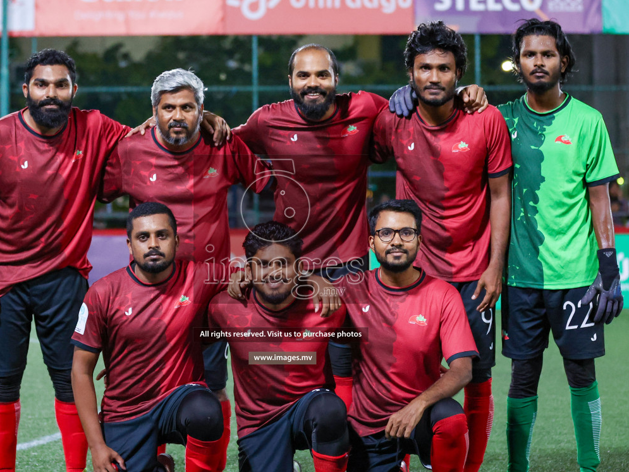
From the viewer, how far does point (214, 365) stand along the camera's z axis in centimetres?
385

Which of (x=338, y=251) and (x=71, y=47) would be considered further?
(x=71, y=47)

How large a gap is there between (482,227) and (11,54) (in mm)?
17128

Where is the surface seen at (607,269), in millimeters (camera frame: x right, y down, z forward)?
(1249, 146, 3718)

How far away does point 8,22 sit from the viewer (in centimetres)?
1264

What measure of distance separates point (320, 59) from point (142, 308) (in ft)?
4.36

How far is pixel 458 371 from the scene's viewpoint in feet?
11.1

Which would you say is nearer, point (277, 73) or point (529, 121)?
point (529, 121)

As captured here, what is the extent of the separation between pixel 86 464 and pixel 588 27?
34.3 ft

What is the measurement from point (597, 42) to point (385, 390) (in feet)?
67.2

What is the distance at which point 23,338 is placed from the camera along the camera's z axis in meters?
3.91

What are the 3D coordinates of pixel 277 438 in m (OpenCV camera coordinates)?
(-0.15, 0.83, 3.48)

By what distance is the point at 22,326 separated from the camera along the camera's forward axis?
3.89 meters

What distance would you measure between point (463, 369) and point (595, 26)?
10.5 metres

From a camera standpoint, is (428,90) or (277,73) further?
(277,73)

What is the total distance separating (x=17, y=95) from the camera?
19404mm

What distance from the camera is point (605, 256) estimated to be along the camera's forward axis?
3.73 meters

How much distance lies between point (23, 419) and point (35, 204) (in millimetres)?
2126

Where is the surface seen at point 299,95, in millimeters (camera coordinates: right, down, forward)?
(-65, -623, 3826)

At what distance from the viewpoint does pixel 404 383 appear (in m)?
3.50

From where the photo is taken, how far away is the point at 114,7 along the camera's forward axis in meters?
12.5
